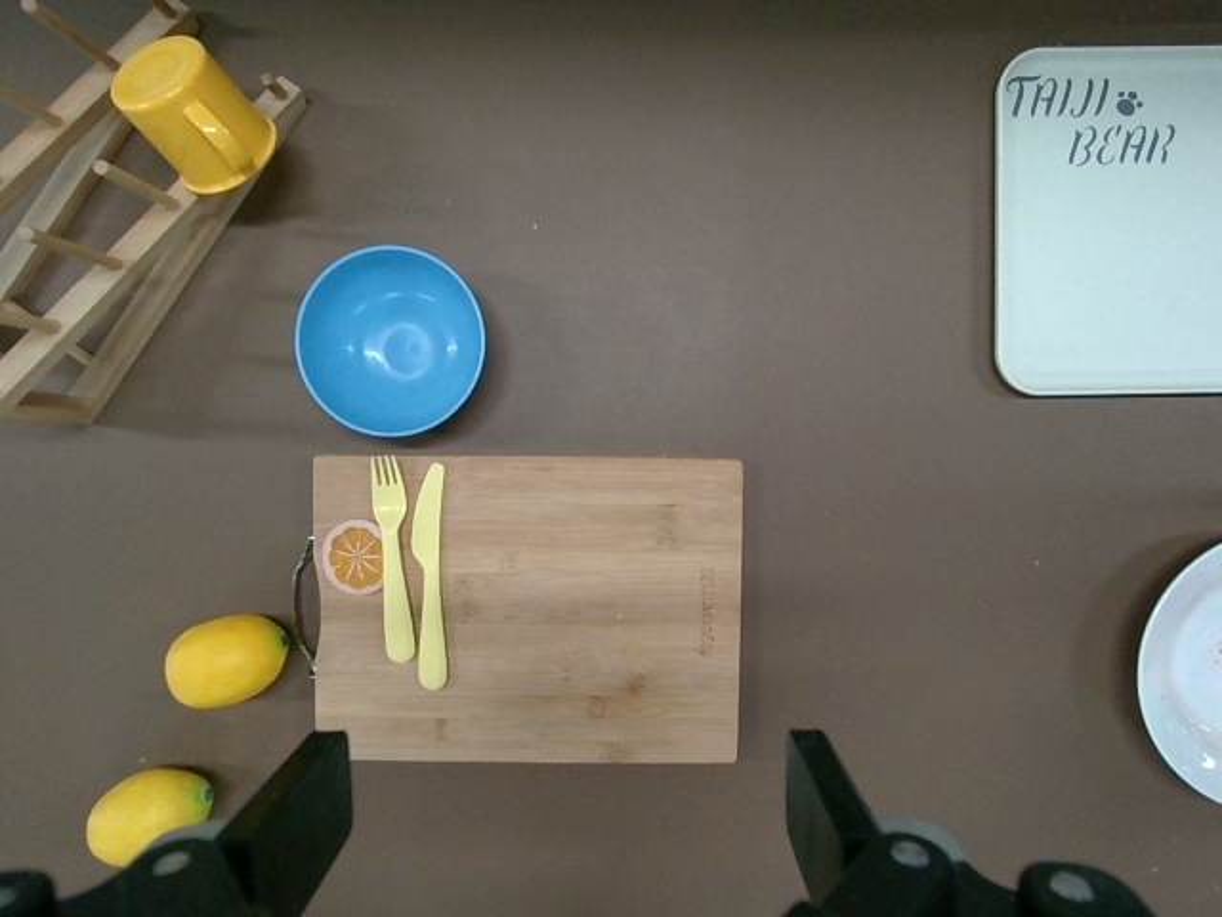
<question>Answer true or false: the plate near (x=392, y=342) would be the shorter one if set beside the orange near (x=354, y=543). Format: JSON</question>
<answer>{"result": "false"}</answer>
<question>With a single light equally far from each, which of the orange near (x=354, y=543) or the plate near (x=392, y=342) would shade a tinier patch of the surface behind it? Format: JSON</question>
<answer>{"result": "the orange"}</answer>
